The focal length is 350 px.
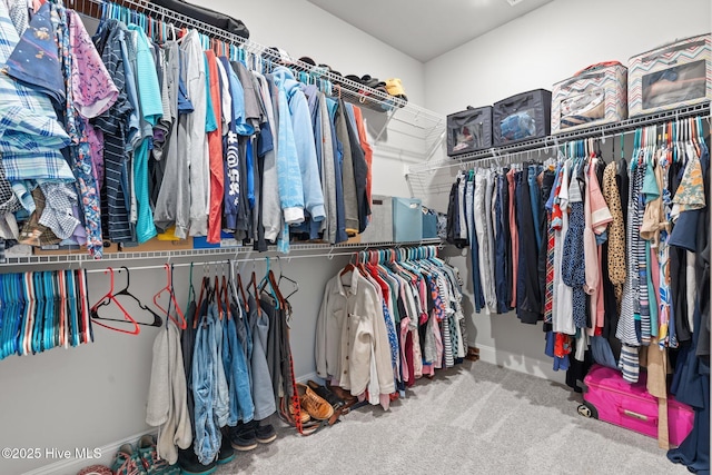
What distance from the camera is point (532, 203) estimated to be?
224cm

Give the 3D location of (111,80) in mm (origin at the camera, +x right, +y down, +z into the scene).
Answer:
(-821, -527, 1174)

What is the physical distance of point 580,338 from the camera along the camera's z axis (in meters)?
2.04

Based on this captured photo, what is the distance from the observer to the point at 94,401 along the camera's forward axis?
1.62 m

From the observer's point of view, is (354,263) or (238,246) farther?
(354,263)

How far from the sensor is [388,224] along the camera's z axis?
7.95ft

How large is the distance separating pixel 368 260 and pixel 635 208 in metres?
1.51

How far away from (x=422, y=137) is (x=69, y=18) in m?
2.70

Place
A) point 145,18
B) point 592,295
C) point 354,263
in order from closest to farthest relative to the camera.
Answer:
point 145,18 → point 592,295 → point 354,263

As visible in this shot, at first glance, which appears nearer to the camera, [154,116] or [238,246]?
[154,116]

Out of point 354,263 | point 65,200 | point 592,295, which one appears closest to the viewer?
point 65,200

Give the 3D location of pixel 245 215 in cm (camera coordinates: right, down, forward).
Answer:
(-47, -9, 148)

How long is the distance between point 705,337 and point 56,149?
2561 mm

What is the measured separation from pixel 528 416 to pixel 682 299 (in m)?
1.03

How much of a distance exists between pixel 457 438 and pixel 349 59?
8.94 ft

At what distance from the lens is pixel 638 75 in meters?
1.86

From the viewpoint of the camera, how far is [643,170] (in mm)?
1789

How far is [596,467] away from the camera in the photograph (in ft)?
5.37

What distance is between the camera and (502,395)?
235 centimetres

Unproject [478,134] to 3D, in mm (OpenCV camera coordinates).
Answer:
(934, -786, 2652)

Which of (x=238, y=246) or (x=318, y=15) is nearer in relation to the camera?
(x=238, y=246)

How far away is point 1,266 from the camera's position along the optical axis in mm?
1387

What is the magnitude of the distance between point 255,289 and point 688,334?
6.92 feet
